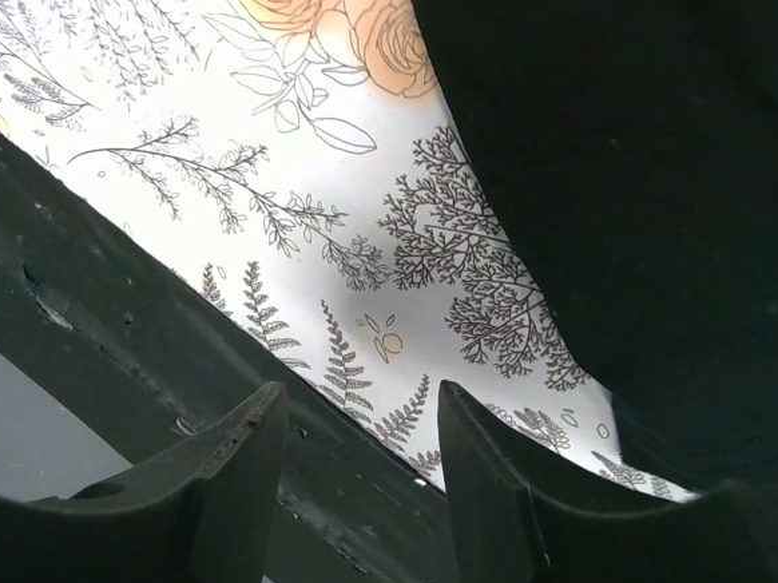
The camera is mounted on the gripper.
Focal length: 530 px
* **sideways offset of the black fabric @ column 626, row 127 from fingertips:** right: 6.2 cm
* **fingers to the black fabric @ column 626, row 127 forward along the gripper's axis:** 3.3 cm
